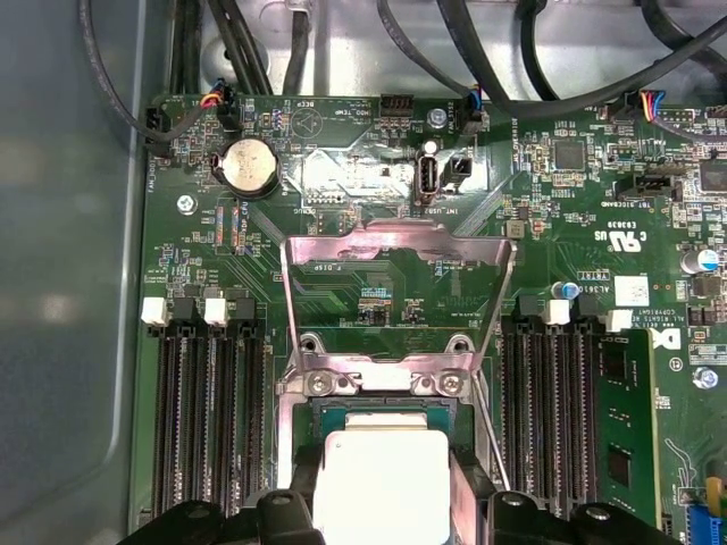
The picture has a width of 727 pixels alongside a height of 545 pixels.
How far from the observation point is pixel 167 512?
0.323 feet

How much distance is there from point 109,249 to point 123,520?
9.5 cm

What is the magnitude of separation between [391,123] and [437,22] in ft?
0.19

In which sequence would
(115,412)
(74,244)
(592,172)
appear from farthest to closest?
(592,172)
(115,412)
(74,244)

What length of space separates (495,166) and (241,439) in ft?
0.46

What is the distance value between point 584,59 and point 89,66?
19.0 centimetres

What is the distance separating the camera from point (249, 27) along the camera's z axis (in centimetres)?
19.4

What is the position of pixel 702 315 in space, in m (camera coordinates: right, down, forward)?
(0.129, 0.014, 0.169)

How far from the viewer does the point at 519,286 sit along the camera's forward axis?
16.9 cm

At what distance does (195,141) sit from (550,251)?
0.14m

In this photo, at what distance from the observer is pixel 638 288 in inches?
6.70

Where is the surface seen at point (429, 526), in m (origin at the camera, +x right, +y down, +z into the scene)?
(0.023, 0.082, 0.148)

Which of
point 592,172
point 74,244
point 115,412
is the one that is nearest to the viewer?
point 74,244

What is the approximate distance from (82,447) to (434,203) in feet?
0.47

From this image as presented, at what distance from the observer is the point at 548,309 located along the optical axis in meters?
0.15

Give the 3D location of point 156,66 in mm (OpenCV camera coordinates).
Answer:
(-82, -85, 180)

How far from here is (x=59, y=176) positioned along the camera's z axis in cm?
12.4

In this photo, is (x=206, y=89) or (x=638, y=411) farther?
(x=206, y=89)

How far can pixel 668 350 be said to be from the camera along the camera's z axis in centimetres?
16.8

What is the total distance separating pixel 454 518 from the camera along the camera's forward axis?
0.15 metres

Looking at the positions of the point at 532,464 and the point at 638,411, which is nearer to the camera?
the point at 638,411

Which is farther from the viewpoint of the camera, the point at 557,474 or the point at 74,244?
the point at 557,474

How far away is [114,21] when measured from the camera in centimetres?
15.0
